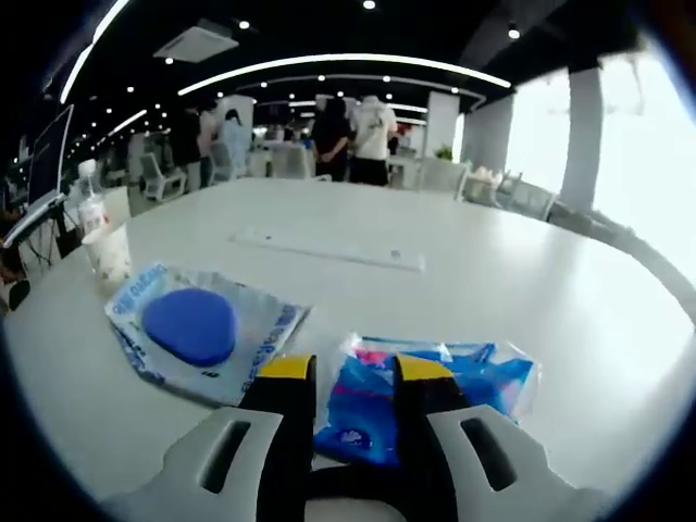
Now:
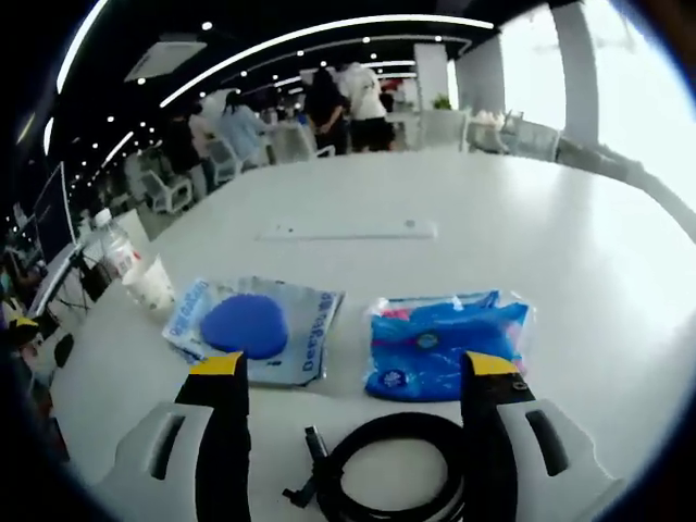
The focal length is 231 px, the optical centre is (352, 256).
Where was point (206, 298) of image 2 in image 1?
[160, 283]
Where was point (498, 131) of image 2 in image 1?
[494, 189]
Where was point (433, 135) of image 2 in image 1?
[431, 182]
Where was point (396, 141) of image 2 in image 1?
[393, 183]
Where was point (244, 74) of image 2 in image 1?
[264, 85]
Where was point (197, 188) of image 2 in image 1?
[190, 185]
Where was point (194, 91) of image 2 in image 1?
[212, 89]
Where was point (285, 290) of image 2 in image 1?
[244, 294]
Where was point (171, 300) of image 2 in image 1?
[125, 276]
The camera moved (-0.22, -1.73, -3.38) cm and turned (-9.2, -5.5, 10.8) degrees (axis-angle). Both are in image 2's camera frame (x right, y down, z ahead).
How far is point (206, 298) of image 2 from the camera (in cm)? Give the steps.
In image 1: (160, 283)
Lens distortion: too large to triangulate
Depth ≈ 24.5 cm
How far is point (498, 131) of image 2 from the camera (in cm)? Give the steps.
In image 1: (494, 189)
Lens distortion: too large to triangulate
Depth ≈ 201.7 cm
